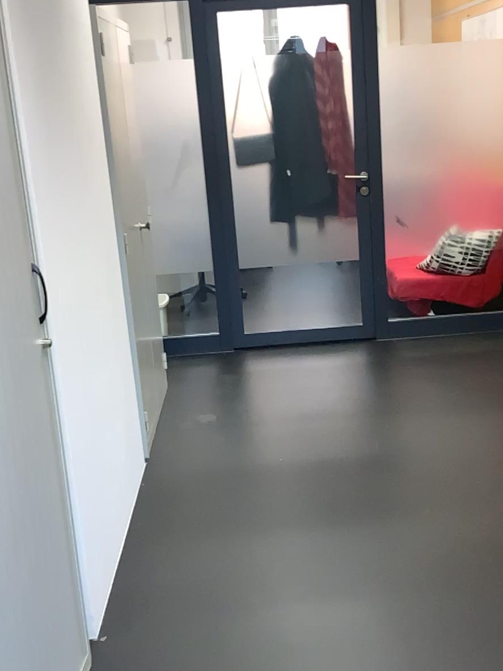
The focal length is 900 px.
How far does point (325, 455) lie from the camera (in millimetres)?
3900

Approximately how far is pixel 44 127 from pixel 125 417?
4.62 ft

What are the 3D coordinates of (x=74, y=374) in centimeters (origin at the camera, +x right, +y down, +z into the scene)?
(-52, 12, 272)

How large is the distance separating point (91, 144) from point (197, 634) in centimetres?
169

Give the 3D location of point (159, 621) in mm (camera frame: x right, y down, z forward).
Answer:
(-277, 864, 2761)

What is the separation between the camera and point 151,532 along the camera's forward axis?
3.34 m

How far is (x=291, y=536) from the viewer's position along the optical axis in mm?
3216

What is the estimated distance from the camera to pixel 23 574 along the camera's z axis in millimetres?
2099

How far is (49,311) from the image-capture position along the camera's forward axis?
239cm

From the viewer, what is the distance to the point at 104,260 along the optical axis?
3411 millimetres

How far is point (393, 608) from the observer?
2.71m

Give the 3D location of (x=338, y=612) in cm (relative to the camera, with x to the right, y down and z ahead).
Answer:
(26, 83, 272)

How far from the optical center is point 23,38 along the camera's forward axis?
8.43 feet

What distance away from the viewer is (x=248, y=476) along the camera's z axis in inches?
148
